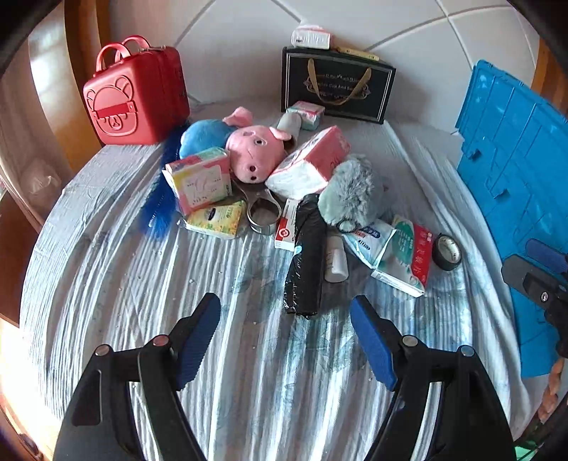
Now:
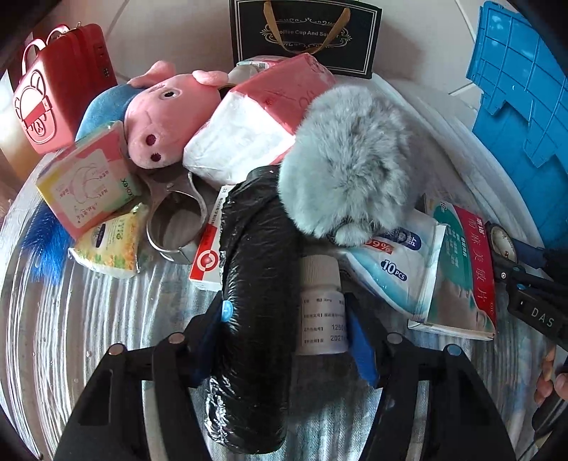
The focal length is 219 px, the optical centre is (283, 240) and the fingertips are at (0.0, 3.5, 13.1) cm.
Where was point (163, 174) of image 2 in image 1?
[251, 186]
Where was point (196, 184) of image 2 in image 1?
[273, 196]
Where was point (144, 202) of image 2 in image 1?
[243, 200]
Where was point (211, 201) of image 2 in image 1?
[282, 206]
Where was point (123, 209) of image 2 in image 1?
[223, 202]
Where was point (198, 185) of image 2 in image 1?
[274, 196]
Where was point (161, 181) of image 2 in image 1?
[251, 190]
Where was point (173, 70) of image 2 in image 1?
[250, 116]
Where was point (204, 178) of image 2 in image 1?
[276, 193]
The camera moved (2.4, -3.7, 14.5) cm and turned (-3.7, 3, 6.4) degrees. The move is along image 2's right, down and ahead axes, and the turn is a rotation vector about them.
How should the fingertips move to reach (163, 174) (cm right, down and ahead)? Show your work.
Same point in image 1: (251, 186)
Lens distortion: too large to triangulate
Estimated depth ≈ 14.4 cm
Right of the camera ≈ -9.2 cm
Down from the camera ≈ -5.1 cm
From the fingertips = (right, down, depth) - fingertips = (-9.2, -5.1, 14.4) - (0.0, 3.5, 13.1) = (-9.2, -8.6, 1.3) cm
Is that point where the fingertips would close? no
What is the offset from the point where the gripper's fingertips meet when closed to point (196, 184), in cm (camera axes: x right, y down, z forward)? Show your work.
Same point in image 1: (273, 196)
Lens distortion: too large to triangulate
Estimated depth ≈ 14.6 cm
Right of the camera ≈ -6.3 cm
Down from the camera ≈ -4.0 cm
From the fingertips = (right, down, depth) - fingertips = (-6.3, -4.0, 14.6) - (0.0, 3.5, 13.1) = (-6.3, -7.5, 1.5) cm
Is that point where the fingertips would close? no
